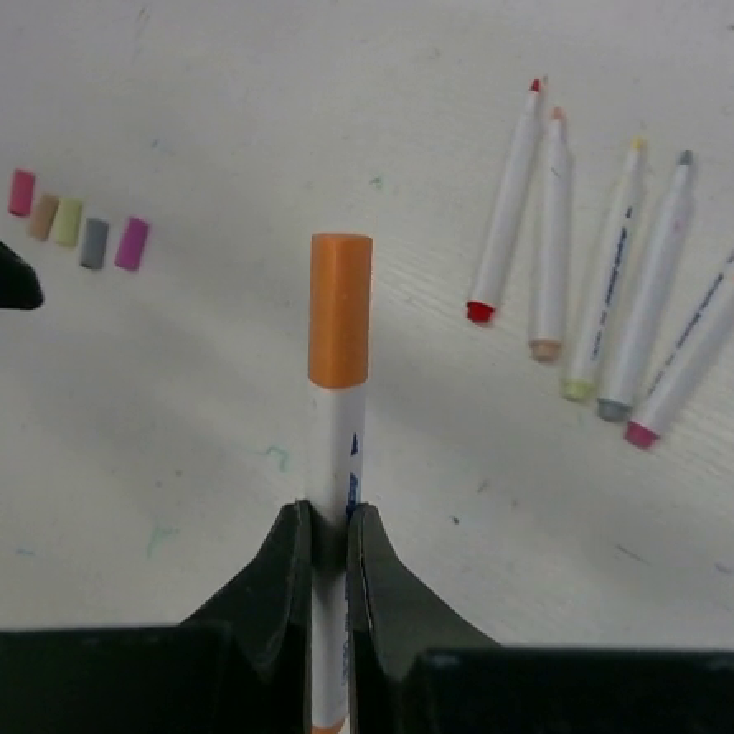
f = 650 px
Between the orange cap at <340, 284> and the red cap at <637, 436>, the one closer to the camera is the orange cap.
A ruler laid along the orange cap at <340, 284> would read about 0.03 meters.
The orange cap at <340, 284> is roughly 0.01 meters across.
